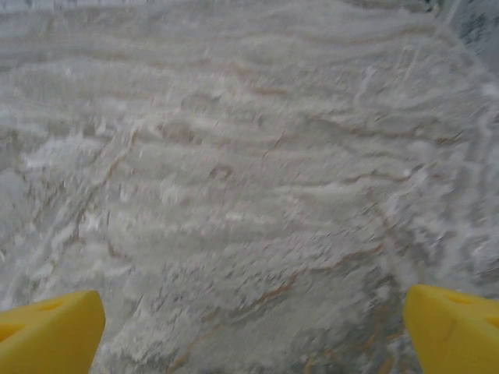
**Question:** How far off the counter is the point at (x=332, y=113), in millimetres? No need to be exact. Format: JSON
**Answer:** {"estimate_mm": 0}

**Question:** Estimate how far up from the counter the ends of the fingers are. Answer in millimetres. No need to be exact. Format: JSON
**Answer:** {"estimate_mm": 67}

